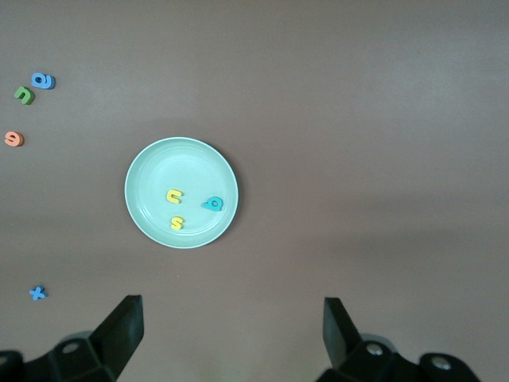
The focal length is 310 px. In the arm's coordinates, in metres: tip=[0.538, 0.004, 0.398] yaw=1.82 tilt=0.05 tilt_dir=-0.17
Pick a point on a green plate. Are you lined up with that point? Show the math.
Green plate: at (151, 215)
Going straight down, the gripper lands at: (252, 190)
Offset right in the picture ≈ -0.186 m
Offset up in the picture ≈ -0.045 m
Picture right, in the arm's axes = (cos(yaw), sin(yaw)) = (cos(1.82), sin(1.82)) = (-0.247, 0.969)
Picture up, in the arm's axes = (-sin(yaw), cos(yaw)) = (-0.969, -0.247)
Move = offset right × picture right + offset up × picture up = -0.186 × (-0.247, 0.969) + (-0.045) × (-0.969, -0.247) = (0.090, -0.169) m
Goal = tip + move = (0.538, 0.004) + (0.090, -0.169) = (0.628, -0.165) m
Distance to move = √(0.090² + (-0.169)²) = 0.191 m
Lined up (within 0.02 m)? 0.191 ≥ 0.02, so no
